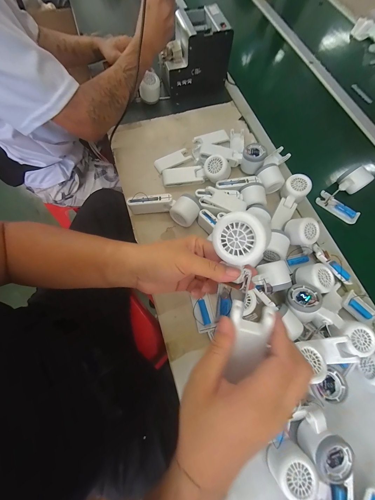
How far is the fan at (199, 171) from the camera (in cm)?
50.0
